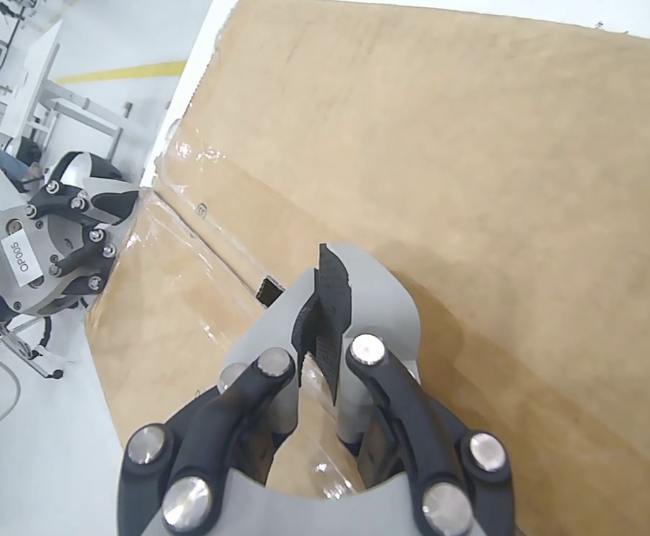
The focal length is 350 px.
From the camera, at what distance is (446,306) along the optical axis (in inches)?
8.81

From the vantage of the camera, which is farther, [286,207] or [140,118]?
[140,118]

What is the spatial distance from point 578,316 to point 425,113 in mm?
181

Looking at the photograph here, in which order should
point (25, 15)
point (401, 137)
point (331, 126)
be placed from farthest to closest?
point (25, 15), point (331, 126), point (401, 137)

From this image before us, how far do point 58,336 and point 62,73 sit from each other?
3.20 m

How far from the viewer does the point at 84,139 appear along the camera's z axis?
274.2 cm

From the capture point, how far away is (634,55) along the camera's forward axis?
0.612ft

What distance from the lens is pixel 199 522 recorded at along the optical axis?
0.214 feet

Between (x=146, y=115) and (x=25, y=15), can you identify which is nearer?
(x=146, y=115)

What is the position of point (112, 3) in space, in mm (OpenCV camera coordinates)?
(-2104, -2621, 3212)

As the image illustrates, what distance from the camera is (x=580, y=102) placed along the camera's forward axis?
0.20m

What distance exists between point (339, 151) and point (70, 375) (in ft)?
8.34

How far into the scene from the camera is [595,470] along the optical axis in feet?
0.53

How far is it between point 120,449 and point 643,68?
6.904 ft

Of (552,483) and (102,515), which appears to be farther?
(102,515)

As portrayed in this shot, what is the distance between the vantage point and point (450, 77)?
10.13 inches

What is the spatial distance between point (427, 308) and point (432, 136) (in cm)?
12.9

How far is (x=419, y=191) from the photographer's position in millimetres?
253

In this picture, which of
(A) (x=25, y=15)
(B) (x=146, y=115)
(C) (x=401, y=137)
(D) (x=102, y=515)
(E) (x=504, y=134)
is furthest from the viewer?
(A) (x=25, y=15)

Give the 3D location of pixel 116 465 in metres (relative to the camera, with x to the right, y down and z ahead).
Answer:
(-1.010, 0.951, 1.608)

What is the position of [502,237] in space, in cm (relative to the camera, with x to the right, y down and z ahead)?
(11.1, -2.0, 21.2)

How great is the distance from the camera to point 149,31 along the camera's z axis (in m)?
2.43

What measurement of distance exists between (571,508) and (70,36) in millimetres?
5751
